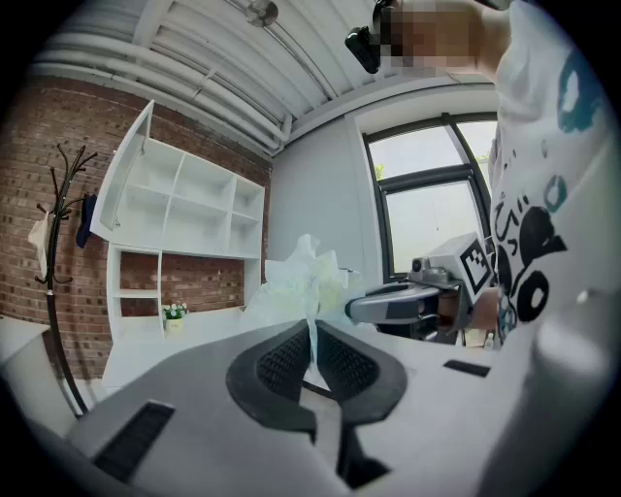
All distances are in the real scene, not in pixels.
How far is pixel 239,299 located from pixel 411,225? about 168.8 cm
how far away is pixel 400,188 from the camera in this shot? about 115.9 cm
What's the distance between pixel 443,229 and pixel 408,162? about 71.3 cm
